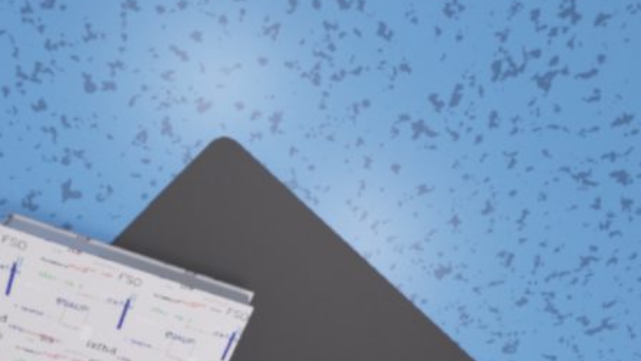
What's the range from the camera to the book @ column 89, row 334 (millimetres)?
239 mm
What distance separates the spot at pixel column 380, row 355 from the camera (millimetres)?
282 mm
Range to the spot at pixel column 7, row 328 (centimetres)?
23.3 cm
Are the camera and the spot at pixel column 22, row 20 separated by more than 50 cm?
No
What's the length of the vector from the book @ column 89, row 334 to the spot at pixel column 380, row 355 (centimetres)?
15.8 cm
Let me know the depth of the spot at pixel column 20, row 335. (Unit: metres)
0.235 m
